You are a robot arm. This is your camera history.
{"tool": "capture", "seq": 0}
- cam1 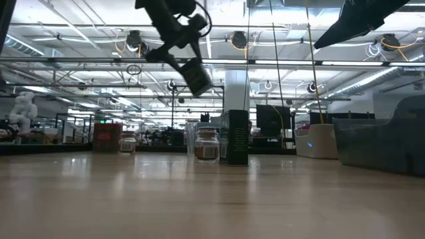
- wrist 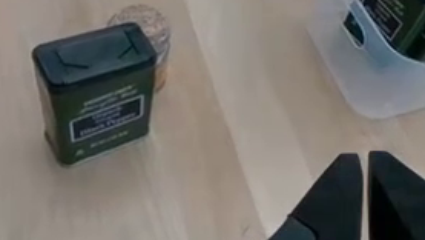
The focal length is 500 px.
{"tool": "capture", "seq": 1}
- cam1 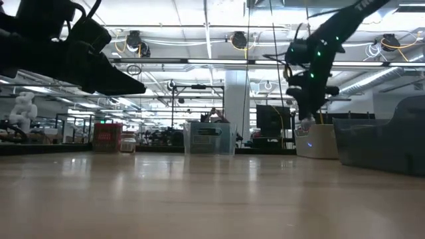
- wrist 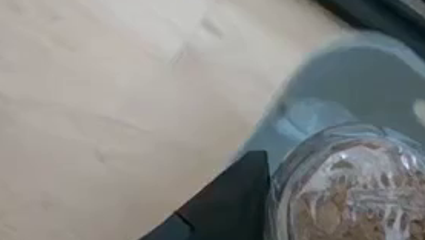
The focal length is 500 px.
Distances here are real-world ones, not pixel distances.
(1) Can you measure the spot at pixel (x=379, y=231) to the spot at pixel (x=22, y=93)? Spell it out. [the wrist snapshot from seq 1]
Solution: seven inches
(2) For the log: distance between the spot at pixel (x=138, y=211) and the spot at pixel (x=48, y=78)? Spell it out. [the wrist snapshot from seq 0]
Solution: four inches
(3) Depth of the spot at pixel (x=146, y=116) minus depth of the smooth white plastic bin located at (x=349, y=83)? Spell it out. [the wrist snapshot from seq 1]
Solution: three inches
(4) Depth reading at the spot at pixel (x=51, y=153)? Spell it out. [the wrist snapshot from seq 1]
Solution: nine inches
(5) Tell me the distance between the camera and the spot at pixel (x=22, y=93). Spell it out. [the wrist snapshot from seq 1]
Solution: nine inches
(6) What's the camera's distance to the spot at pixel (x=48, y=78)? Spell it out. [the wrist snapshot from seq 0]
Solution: eleven inches
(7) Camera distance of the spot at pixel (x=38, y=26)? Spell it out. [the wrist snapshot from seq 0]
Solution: fifteen inches
